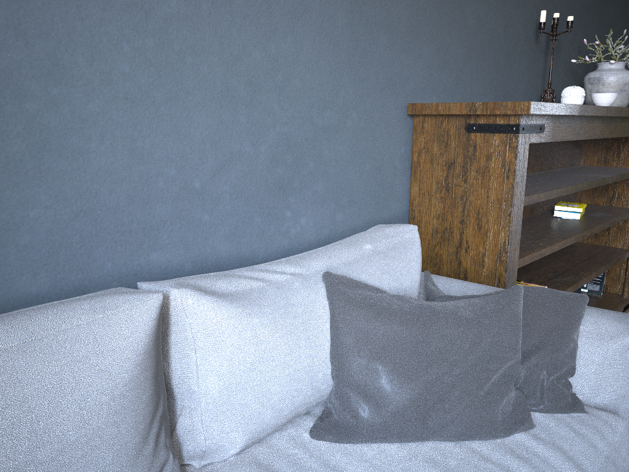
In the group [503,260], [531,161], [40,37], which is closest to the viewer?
[40,37]

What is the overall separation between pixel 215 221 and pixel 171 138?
0.83ft

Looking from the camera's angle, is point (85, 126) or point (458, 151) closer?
point (85, 126)

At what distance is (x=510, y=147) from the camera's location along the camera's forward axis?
178 cm

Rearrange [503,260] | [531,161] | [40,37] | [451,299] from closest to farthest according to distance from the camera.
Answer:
[40,37]
[451,299]
[503,260]
[531,161]

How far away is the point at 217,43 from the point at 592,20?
2774mm

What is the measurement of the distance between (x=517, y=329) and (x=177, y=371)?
759 millimetres

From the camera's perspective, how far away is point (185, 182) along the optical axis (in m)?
1.37

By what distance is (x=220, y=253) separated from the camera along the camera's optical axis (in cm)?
148

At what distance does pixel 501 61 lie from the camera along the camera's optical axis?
248 cm

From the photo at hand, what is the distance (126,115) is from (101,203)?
0.68 feet

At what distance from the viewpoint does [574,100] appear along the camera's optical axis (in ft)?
8.45

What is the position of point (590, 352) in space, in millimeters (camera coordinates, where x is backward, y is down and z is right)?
(-1415, 280, 717)

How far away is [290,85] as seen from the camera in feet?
5.16

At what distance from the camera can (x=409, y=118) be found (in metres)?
2.03

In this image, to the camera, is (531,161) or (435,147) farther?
(531,161)

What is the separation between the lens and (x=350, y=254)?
58.1 inches

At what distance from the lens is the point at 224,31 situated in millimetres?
1379

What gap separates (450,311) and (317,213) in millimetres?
633

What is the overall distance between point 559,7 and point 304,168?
203cm

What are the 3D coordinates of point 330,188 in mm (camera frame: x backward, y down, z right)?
(-1768, -183, 51)

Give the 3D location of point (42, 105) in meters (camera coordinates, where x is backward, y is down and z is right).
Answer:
(-1.10, -0.28, -0.55)

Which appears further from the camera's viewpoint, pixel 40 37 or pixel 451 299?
pixel 451 299
